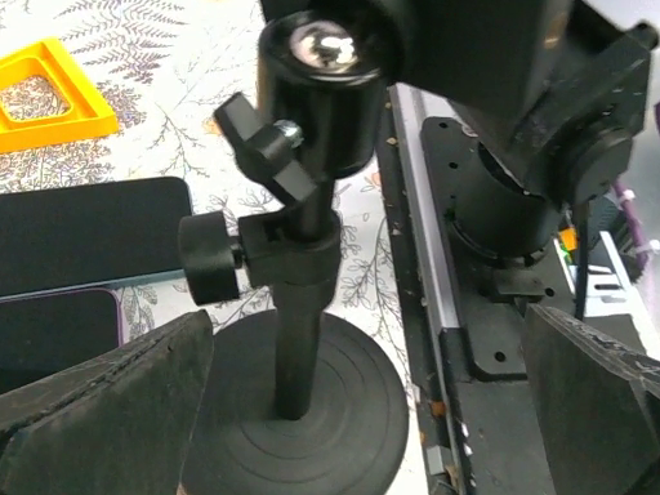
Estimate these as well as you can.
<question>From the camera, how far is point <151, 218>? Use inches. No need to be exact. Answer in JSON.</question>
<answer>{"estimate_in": 13}</answer>
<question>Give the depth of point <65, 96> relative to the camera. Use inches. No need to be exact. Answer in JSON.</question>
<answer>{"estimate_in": 15}</answer>
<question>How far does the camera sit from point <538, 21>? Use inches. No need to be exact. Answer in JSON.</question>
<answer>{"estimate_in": 4}</answer>
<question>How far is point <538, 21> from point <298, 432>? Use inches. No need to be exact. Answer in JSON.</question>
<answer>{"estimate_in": 8}</answer>
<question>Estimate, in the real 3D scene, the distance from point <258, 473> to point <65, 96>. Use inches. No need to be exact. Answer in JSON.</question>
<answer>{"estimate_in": 11}</answer>
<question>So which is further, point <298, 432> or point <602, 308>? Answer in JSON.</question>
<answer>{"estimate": "point <602, 308>"}</answer>
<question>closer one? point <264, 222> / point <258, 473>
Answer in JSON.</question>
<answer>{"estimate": "point <264, 222>"}</answer>
